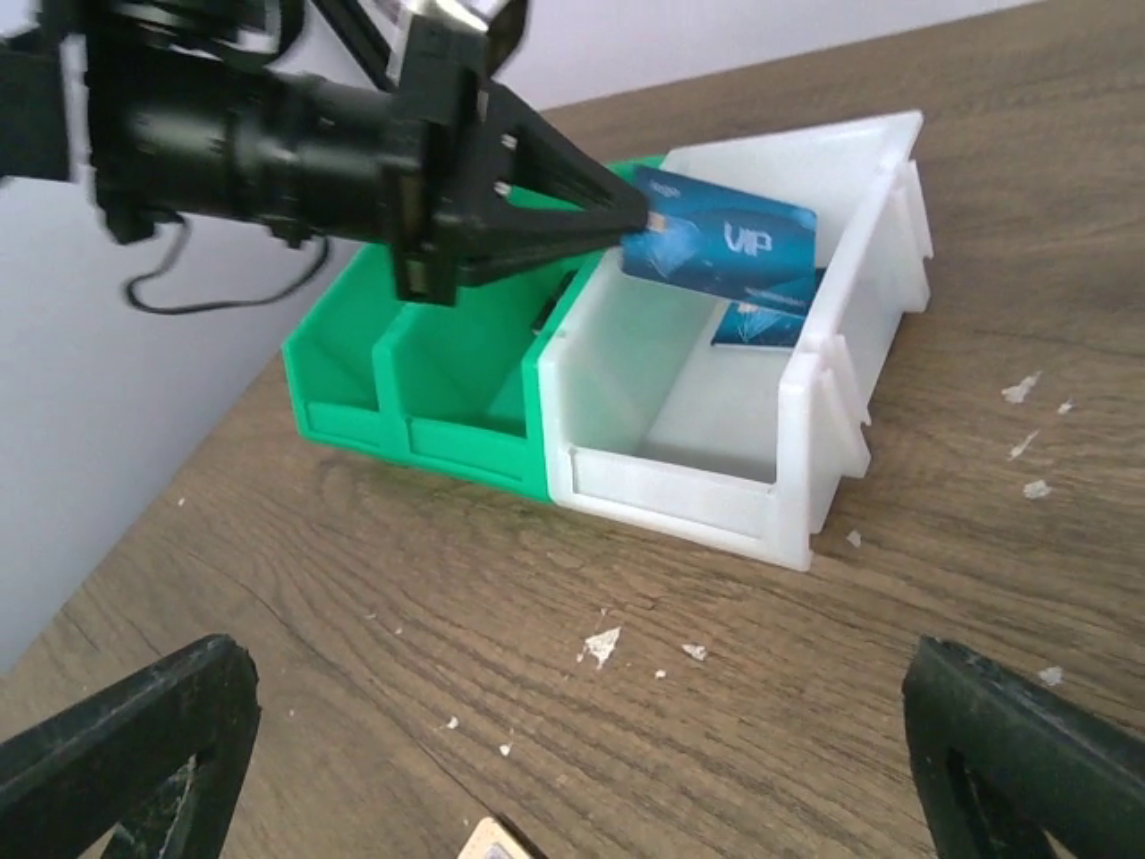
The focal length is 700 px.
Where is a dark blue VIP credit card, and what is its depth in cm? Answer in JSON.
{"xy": [721, 247], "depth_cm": 28.8}
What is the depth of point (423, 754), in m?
0.31
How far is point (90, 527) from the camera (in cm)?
63.6
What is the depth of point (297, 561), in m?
0.45
